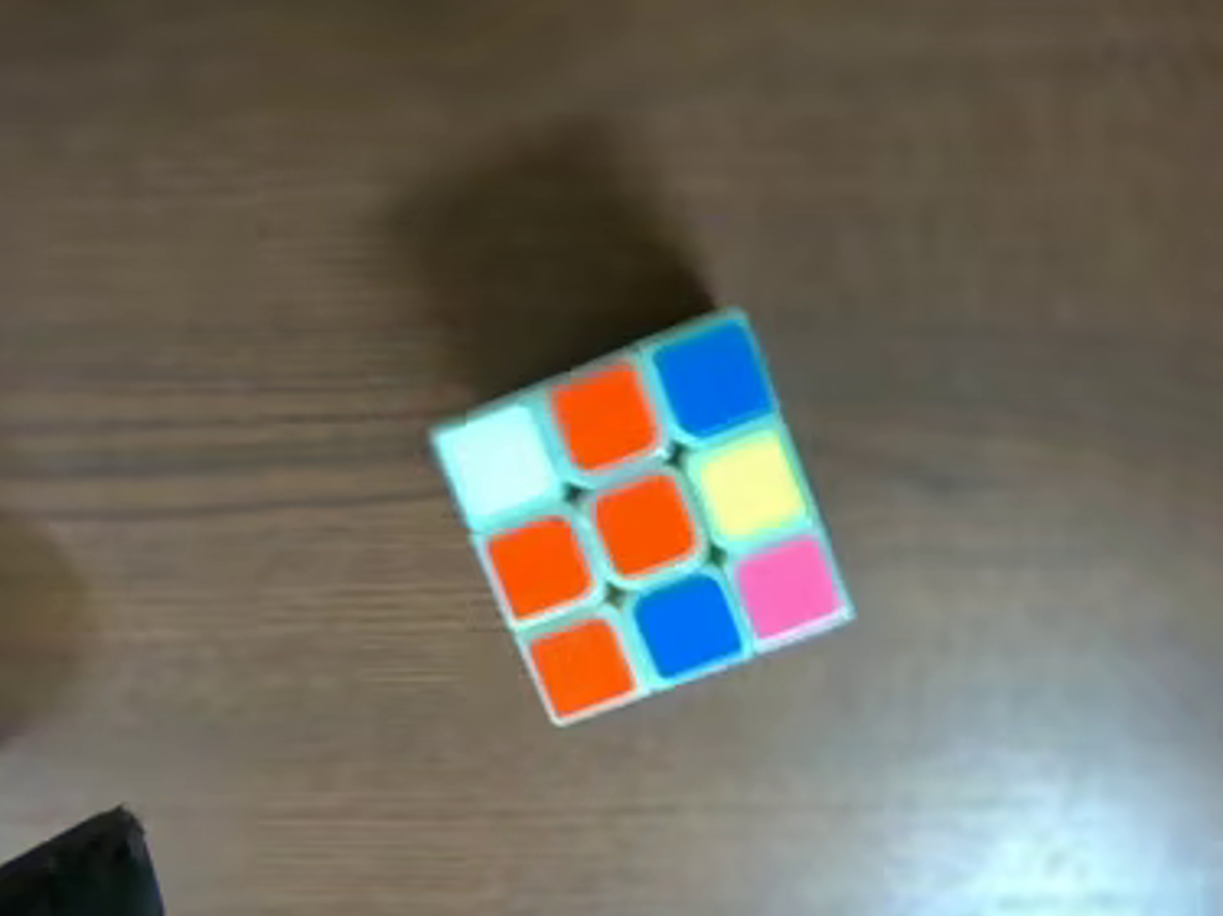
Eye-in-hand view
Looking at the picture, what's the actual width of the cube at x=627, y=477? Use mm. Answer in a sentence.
A gripper closing on the cube at x=627, y=477 needs an opening of about 56 mm.
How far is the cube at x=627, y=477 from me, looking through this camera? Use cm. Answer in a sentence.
The z-distance from the camera to the cube at x=627, y=477 is 18 cm.
